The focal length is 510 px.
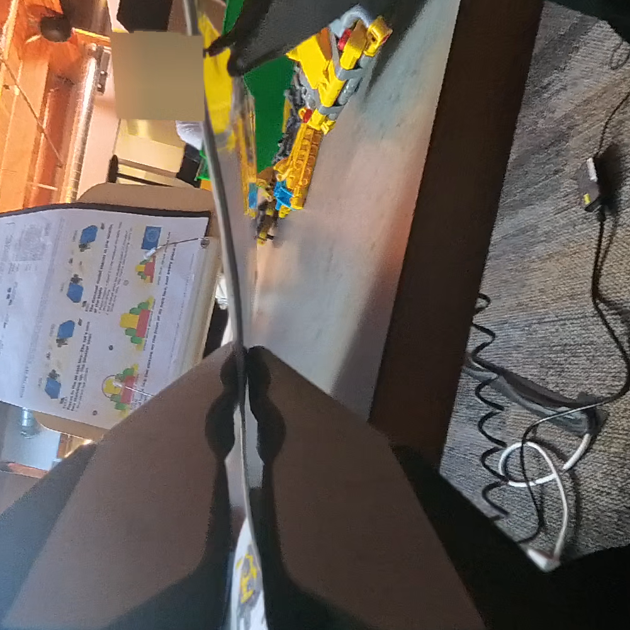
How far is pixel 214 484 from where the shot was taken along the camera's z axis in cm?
8.2

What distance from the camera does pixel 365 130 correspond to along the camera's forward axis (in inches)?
11.90

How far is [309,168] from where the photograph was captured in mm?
438

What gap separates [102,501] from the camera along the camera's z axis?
0.075 metres

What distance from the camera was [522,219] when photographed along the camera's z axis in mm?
1373

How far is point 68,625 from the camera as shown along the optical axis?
0.055m
